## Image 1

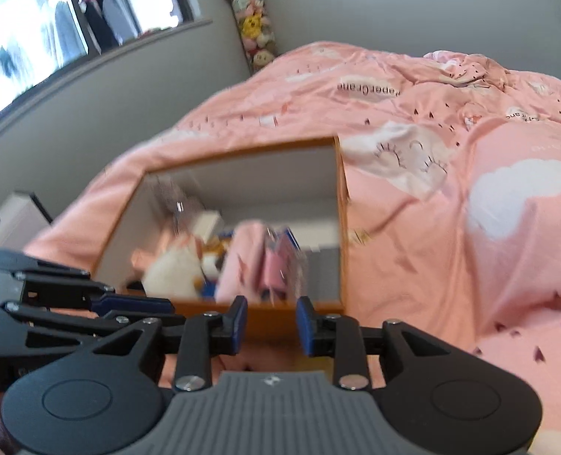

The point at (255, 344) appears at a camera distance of 298 millimetres.
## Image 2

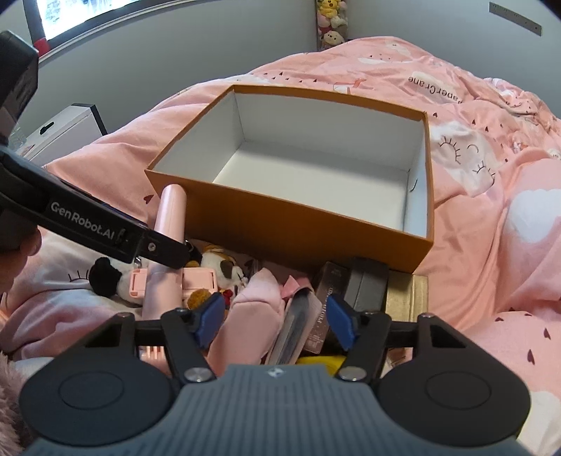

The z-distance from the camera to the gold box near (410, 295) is 209 millimetres.
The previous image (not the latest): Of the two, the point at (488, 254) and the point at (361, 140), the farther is the point at (361, 140).
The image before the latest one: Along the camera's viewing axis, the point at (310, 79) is 764 millimetres out.
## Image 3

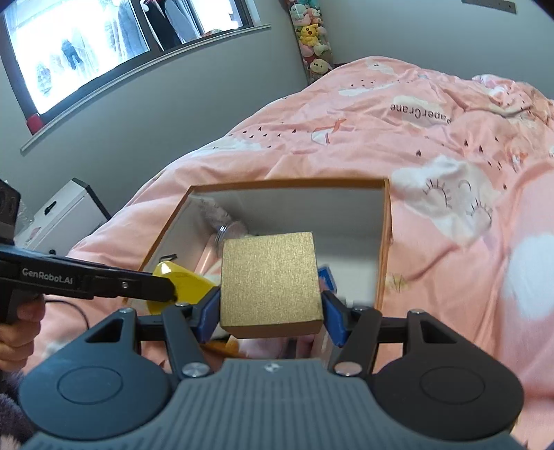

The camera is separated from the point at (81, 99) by 958 millimetres.
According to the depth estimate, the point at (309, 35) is 1707 millimetres from the camera.
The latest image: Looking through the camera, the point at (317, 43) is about 1753 millimetres away.
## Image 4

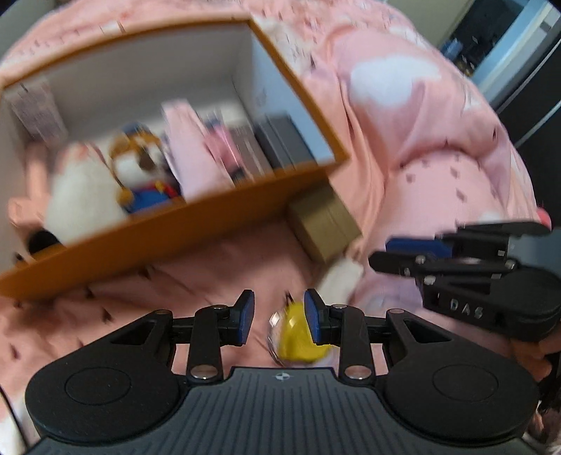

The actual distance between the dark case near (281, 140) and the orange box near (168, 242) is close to 130 millimetres.
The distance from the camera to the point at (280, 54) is 207 millimetres.
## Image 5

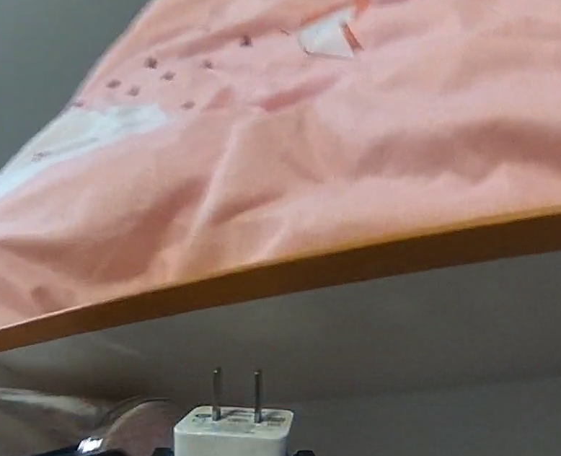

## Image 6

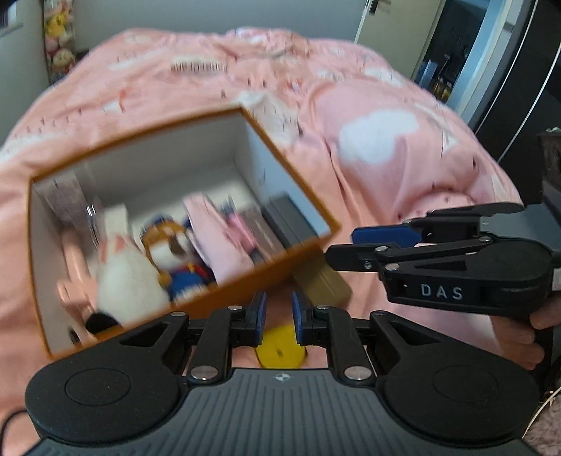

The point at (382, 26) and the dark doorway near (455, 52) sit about 2502 millimetres from each other.
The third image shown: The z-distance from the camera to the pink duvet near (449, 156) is 365 millimetres.
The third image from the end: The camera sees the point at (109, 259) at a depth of 159 millimetres.
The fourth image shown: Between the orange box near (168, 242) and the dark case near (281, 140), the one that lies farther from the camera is the dark case.
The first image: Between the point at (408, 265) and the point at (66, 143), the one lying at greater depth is the point at (66, 143).
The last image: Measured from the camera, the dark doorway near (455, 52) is 2725 millimetres away.
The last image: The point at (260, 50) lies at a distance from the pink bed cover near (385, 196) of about 730 millimetres.
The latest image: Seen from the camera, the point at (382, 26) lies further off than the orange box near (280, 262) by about 1395 millimetres.
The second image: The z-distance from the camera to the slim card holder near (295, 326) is 185 millimetres.
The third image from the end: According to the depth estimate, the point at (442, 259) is 139 millimetres from the camera.
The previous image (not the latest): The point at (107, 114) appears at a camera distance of 483 millimetres.
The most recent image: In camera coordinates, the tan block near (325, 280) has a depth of 273 millimetres.
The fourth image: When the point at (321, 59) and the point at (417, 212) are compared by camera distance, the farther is the point at (321, 59).
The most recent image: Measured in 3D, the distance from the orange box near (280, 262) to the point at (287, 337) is 106 millimetres.
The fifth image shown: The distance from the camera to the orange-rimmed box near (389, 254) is 136 millimetres.
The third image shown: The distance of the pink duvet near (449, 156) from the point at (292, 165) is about 300 millimetres.
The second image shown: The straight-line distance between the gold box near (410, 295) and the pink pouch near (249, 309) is 144 millimetres.
